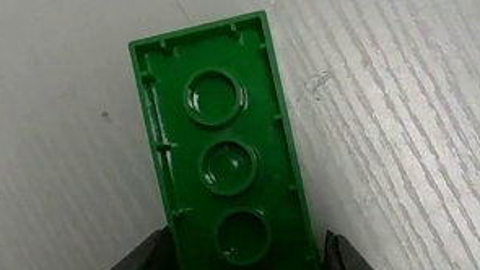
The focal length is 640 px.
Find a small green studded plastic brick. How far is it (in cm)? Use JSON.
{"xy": [207, 78], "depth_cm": 13.6}
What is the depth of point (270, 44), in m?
0.136
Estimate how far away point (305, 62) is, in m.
0.152
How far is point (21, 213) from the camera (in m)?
0.156
